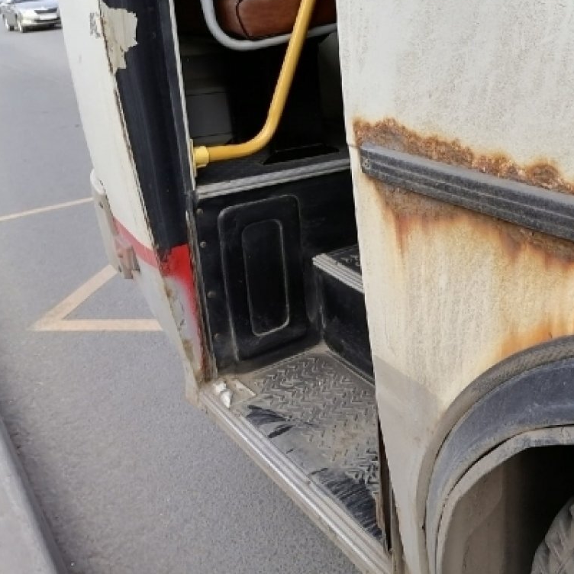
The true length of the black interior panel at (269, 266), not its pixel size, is 0.61 m.
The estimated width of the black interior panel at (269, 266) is 0.38 m.
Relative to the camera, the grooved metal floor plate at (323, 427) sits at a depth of 3.17 m.
